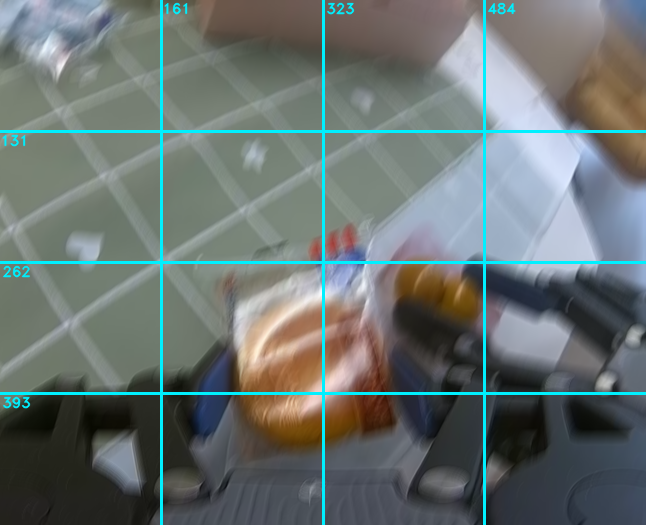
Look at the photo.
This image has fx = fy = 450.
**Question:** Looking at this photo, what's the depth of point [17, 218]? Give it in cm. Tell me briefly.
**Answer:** The picture puts point [17, 218] at a depth of 16.1 centimetres.

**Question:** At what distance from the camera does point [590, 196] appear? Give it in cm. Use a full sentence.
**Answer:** From the viewpoint of this photo, point [590, 196] is 216.0 centimetres away.

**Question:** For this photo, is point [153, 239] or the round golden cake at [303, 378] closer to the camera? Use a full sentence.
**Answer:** Between point [153, 239] and the round golden cake at [303, 378], the one that comes first in depth is the round golden cake at [303, 378].

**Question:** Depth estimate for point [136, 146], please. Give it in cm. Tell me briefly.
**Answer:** The distance from the camera to point [136, 146] is 20.1 centimetres.

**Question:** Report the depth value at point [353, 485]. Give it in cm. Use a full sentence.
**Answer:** Seen from the camera, point [353, 485] lies at a depth of 6.3 centimetres.

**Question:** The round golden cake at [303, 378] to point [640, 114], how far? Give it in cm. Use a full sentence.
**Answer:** The vector from the round golden cake at [303, 378] to point [640, 114] has a length of 228.0 centimetres.

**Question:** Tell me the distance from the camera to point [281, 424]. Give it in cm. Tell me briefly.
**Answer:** In camera coordinates, point [281, 424] has a depth of 13.0 centimetres.

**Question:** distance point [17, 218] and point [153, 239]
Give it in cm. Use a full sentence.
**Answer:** The actual distance between point [17, 218] and point [153, 239] is close to 6.4 centimetres.

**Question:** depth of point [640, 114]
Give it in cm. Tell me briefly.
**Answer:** In camera coordinates, point [640, 114] has a depth of 166.0 centimetres.

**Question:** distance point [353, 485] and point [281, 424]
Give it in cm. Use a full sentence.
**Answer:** The direct distance between point [353, 485] and point [281, 424] works out to 7.1 centimetres.

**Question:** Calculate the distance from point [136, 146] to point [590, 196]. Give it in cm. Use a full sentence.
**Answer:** The segment joining point [136, 146] and point [590, 196] has a length of 253.4 centimetres.

